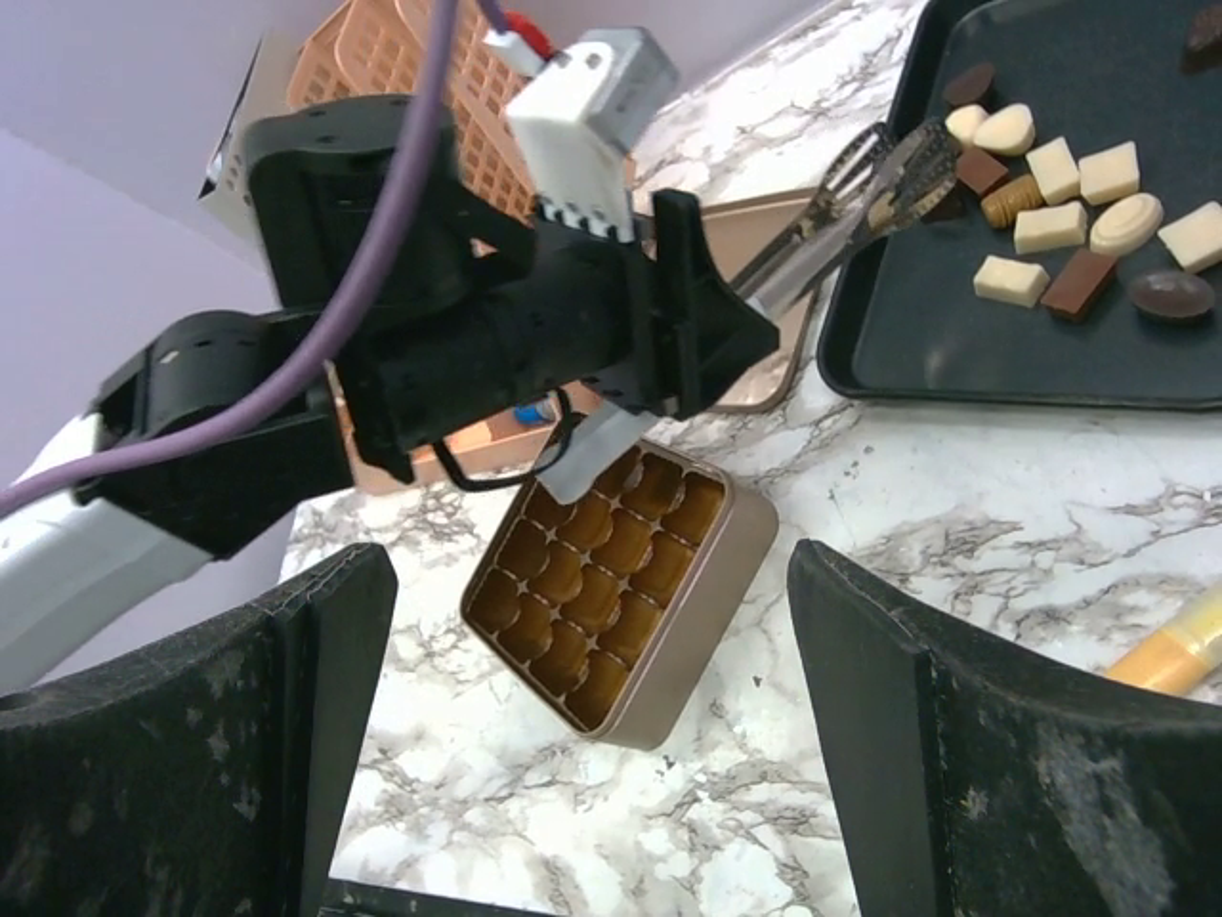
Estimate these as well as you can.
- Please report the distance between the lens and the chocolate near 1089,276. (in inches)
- 15.7 in
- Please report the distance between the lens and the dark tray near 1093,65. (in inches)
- 18.3 in
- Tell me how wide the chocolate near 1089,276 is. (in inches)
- 1.0 in
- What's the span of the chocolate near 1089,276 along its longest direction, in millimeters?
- 40 mm
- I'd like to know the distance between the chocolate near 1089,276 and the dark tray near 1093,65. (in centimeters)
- 16.8 cm
